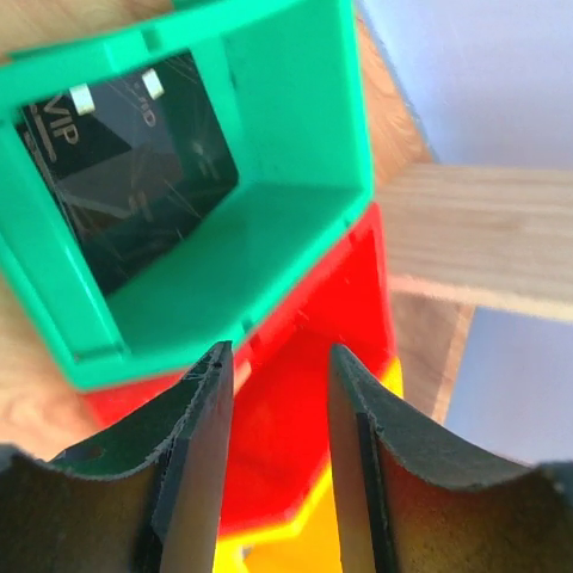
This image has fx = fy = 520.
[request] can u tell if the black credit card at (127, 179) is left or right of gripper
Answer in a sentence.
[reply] For alignment with the black credit card at (127, 179), the direction of travel is left.
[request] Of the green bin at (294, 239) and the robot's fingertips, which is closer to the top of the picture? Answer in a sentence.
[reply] The green bin at (294, 239) is nearer the top of the picture than the robot's fingertips.
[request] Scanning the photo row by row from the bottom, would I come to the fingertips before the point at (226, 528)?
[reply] No.
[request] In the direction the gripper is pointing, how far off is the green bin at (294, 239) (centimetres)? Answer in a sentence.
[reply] To be level with the green bin at (294, 239), the gripper must still advance 10.1 cm.
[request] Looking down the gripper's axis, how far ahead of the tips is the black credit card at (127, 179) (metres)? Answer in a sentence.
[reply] In the pointing direction, the distance still to close between the jaws and the black credit card at (127, 179) is 0.115 m.
